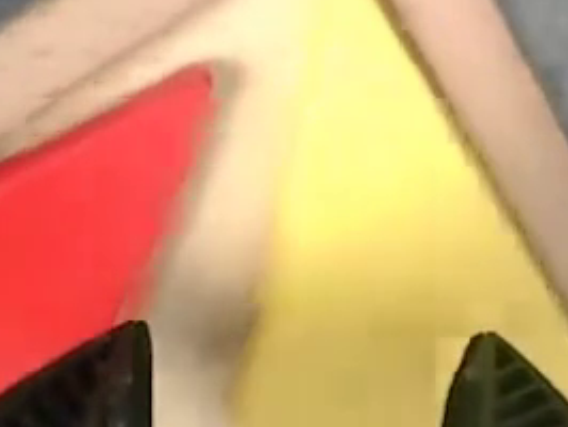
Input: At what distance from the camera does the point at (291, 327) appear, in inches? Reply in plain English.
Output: 5.5 inches from the camera.
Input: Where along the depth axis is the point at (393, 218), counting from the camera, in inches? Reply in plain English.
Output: Its depth is about 5.4 inches.
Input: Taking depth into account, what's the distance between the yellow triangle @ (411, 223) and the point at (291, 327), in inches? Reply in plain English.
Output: About 0.9 inches apart.
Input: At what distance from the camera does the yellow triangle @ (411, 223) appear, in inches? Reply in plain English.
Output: About 5.4 inches.
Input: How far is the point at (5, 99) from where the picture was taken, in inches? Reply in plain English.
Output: About 4.9 inches.
